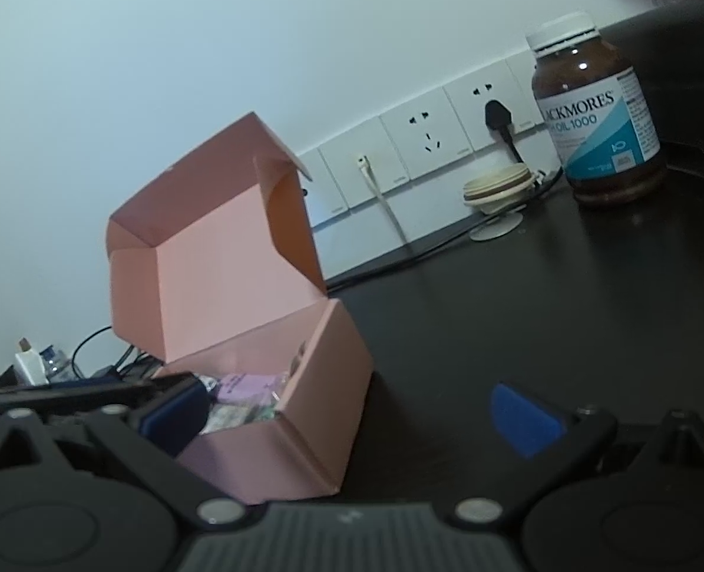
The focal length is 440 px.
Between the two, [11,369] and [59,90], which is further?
[11,369]

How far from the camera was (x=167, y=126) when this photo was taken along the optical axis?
544 millimetres

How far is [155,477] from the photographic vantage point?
0.06 meters

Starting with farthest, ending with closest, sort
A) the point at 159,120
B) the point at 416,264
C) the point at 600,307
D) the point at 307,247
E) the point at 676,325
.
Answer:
the point at 159,120 > the point at 416,264 > the point at 307,247 > the point at 600,307 > the point at 676,325

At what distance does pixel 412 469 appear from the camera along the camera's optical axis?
0.20 metres

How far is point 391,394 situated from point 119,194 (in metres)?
0.55

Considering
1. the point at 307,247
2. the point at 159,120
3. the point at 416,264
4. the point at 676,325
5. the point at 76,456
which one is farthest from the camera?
the point at 159,120

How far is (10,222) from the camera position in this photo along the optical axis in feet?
2.14

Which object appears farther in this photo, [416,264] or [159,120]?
[159,120]

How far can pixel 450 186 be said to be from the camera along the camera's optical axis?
0.51 meters

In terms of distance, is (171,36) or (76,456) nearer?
(76,456)

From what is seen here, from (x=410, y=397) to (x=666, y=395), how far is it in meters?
0.14

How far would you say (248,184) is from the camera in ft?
1.09

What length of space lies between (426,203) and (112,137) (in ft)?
1.55

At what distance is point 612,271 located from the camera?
0.823ft

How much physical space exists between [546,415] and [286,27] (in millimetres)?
536

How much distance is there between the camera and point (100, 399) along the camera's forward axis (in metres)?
0.15

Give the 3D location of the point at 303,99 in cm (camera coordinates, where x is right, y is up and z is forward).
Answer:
(-6.1, 23.2, 50.8)

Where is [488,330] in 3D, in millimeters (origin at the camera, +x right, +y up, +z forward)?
(89, -29, 274)

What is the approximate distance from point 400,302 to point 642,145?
0.837 ft

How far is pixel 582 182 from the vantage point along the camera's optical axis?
1.093ft

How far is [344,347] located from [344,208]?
0.31 m

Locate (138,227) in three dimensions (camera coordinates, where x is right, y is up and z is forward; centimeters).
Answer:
(-19.0, 5.2, 35.3)
